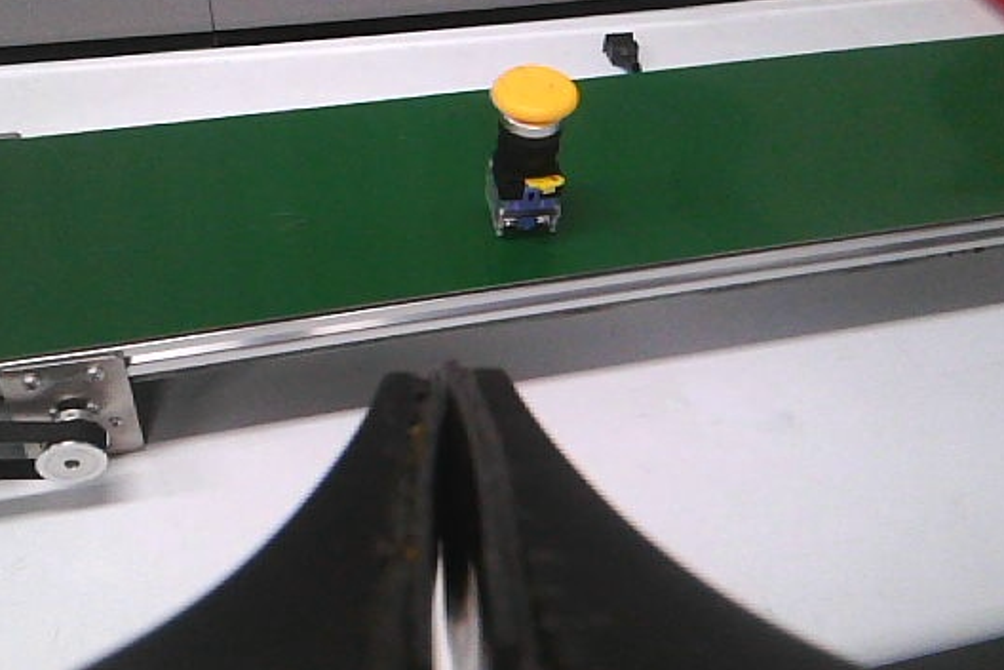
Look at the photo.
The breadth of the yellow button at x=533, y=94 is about 3.9 cm.
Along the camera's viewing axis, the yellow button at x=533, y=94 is 41.1 cm out.
